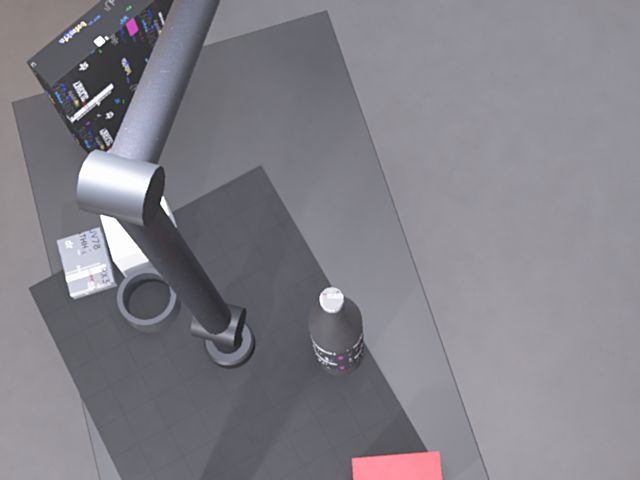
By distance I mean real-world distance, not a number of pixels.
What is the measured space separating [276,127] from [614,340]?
1.10 metres

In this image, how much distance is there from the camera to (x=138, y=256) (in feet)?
5.81

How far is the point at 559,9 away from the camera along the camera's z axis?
289.4 cm

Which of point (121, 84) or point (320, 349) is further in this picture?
point (121, 84)

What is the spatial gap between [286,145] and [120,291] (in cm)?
36.7

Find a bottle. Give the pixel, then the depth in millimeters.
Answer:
(337, 333), 1573 millimeters

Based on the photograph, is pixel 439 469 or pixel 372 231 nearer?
pixel 439 469

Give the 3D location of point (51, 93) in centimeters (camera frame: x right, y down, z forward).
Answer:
(-39.6, -21.6, 169.6)

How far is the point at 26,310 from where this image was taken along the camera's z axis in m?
2.71

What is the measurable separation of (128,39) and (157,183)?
686mm

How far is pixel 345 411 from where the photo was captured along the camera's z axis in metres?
1.75

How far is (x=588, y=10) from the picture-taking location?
2.89 metres

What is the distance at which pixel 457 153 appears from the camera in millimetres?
2782

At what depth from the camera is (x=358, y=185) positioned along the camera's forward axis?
73.79 inches

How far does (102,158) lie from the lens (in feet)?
3.49

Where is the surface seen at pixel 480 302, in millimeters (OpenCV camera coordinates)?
(372, 145, 2659)

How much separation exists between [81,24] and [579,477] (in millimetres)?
1502

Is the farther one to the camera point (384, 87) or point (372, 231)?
point (384, 87)
